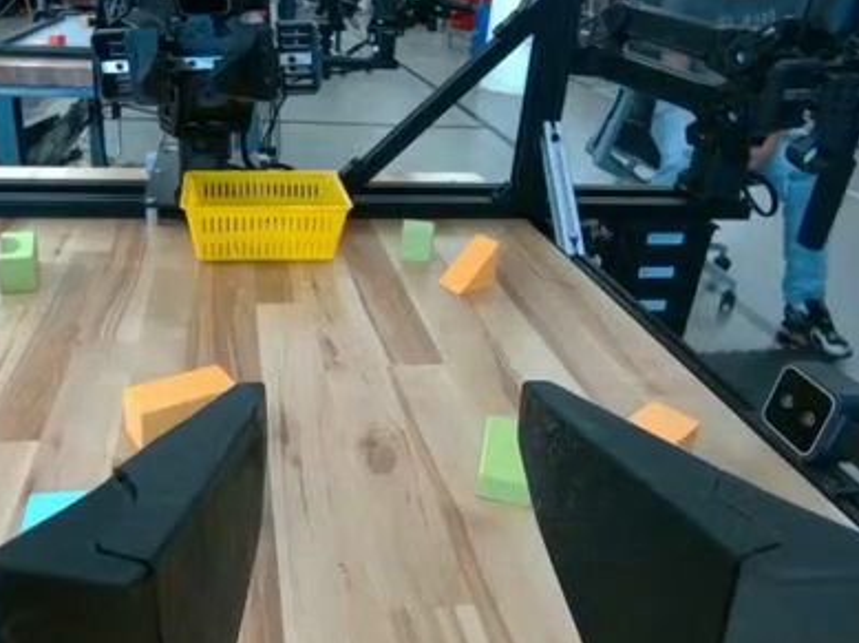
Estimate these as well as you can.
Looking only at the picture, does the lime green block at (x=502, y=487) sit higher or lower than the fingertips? lower
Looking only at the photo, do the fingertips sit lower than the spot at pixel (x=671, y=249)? yes
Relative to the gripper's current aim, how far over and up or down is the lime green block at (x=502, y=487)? 7.8 cm to the right, 17.7 cm down
